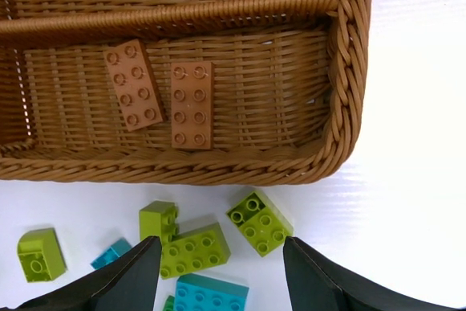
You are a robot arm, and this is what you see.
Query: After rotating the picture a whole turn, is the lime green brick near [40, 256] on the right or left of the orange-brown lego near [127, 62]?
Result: left
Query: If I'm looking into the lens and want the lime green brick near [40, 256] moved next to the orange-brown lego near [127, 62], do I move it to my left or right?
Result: left
